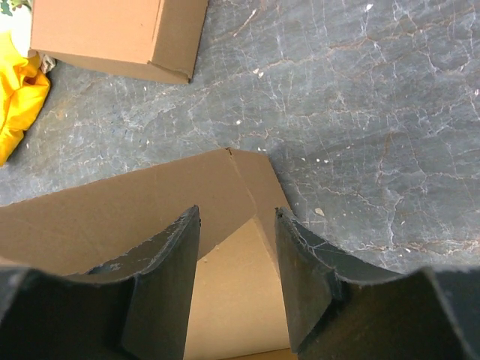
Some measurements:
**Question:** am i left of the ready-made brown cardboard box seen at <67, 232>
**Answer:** no

